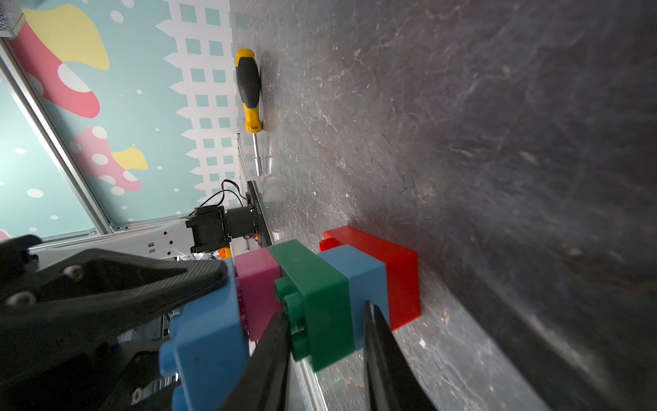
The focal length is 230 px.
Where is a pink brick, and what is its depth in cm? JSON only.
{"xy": [256, 266], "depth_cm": 11.1}
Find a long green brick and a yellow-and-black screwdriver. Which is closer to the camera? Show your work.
Long green brick: at (313, 287), depth ≈ 8.8 cm
Yellow-and-black screwdriver: at (245, 62), depth ≈ 31.7 cm
Depths: 8.8 < 31.7
Closer to the camera: long green brick
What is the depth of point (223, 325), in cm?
8.3
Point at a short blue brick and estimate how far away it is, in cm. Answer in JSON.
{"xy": [363, 270], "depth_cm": 9.6}
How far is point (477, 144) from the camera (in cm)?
7.6
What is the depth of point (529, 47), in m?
0.06
